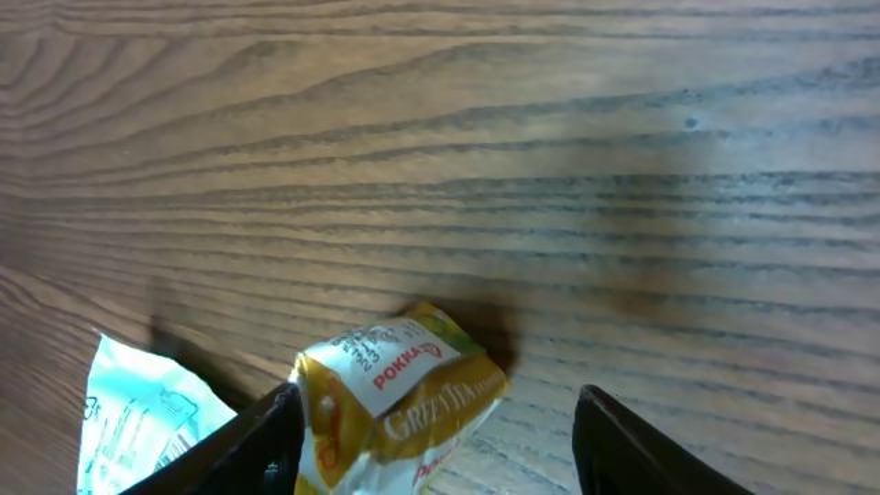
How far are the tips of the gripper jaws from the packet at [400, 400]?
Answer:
Estimated at 0.3 in.
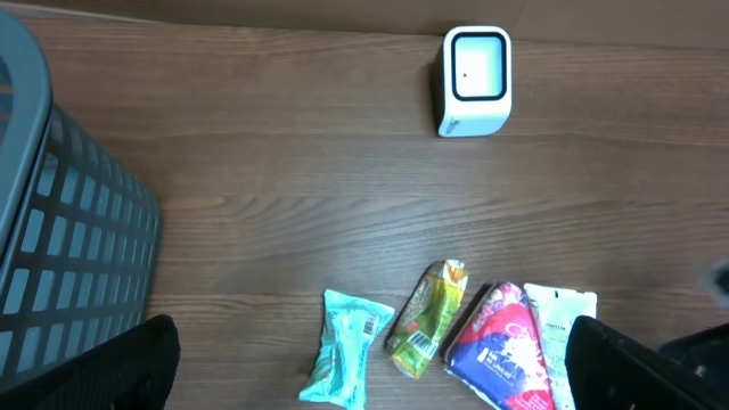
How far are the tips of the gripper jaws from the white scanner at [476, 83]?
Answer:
Estimated at 17.4 in.
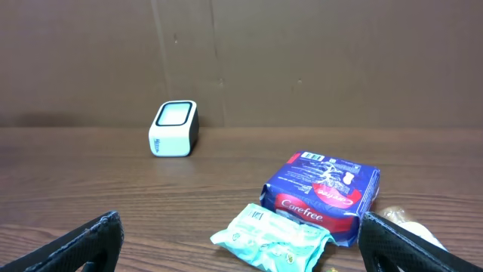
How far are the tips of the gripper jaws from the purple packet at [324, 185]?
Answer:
Estimated at 9.6 in.
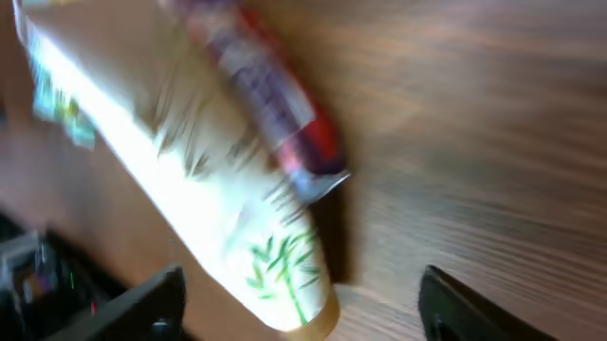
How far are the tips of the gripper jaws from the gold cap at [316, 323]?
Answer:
Estimated at 4.0 in.
